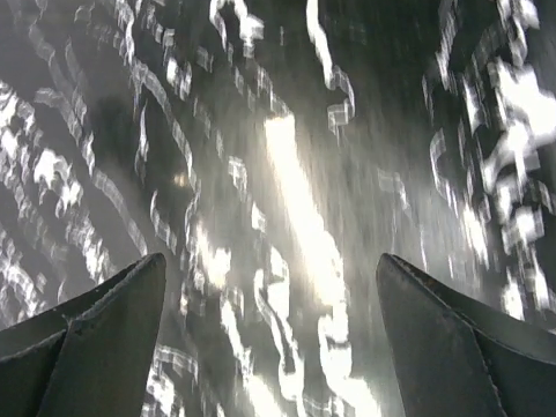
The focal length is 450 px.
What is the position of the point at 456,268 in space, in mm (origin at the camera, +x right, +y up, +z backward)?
(104, -35, -264)

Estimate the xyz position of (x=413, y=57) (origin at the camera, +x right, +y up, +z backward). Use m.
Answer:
(0.068, 0.076, -0.227)

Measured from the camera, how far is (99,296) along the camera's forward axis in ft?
0.344

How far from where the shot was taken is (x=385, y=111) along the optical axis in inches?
9.54

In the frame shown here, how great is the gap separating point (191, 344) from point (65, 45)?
0.237 metres

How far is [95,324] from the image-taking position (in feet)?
0.301

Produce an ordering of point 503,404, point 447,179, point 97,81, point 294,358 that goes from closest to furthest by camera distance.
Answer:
point 503,404 < point 447,179 < point 97,81 < point 294,358

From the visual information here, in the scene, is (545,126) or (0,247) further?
(0,247)

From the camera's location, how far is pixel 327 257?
11.38 inches

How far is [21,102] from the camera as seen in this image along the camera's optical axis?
1.059 feet

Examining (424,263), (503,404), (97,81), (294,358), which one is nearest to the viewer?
(503,404)

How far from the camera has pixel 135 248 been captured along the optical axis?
1.120 feet

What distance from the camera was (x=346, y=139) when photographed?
0.838 feet

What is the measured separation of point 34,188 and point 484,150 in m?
0.322

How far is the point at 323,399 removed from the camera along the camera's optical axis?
338mm

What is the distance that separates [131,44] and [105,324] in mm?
225

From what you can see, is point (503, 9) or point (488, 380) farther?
point (503, 9)

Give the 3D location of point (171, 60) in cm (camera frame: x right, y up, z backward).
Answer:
(-6.4, 8.9, -27.1)

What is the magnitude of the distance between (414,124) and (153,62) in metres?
0.160

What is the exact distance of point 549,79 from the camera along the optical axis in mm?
212

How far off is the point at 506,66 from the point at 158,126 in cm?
20.3

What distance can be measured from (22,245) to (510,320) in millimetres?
396

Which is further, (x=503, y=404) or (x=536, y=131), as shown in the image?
(x=536, y=131)
